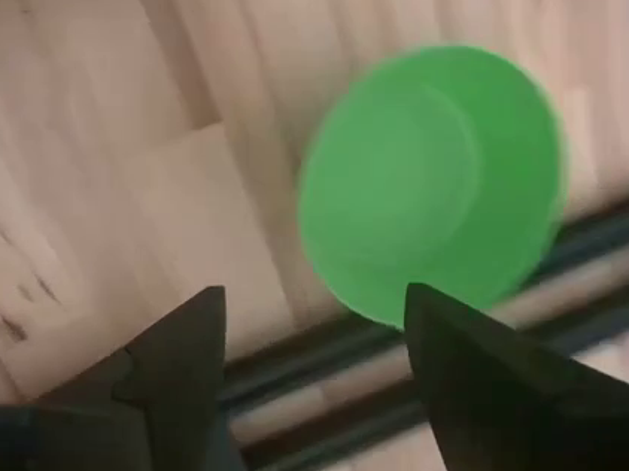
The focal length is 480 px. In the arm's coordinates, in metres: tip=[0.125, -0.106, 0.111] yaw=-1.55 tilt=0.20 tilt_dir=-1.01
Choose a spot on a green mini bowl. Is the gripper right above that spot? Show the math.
Green mini bowl: pixel (431, 203)
Where the gripper would land: (248, 193)
Error right in the picture ≈ 0.095 m
Error up in the picture ≈ -0.008 m
Picture right, in the arm's axes = (cos(yaw), sin(yaw)) = (cos(-1.55), sin(-1.55)) = (0.021, -1.000)
Picture up, in the arm's axes = (-sin(yaw), cos(yaw)) = (1.000, 0.021)
Move = error right · picture right + error up · picture up = 0.095 · (0.021, -1.000) + (-0.008) · (1.000, 0.021) = (-0.006, -0.095) m
Goal = tip + move = (0.125, -0.106) + (-0.006, -0.095) = (0.119, -0.201) m
Length of the move = √((-0.006)² + (-0.095)²) = 0.095 m
Lined up (within 0.02 m)? 0.095 ≥ 0.02, so no
